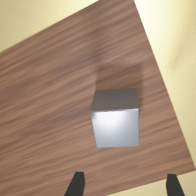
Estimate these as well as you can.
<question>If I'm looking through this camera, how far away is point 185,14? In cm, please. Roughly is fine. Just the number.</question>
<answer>16</answer>
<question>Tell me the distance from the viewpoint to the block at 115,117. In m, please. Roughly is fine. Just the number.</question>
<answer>0.17</answer>
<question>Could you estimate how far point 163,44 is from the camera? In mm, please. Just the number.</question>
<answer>173</answer>
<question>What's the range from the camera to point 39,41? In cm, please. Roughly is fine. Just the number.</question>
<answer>19</answer>
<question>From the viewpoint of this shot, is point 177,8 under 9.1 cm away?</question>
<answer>Nope.</answer>
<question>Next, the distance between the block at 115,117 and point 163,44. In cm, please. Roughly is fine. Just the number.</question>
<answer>8</answer>
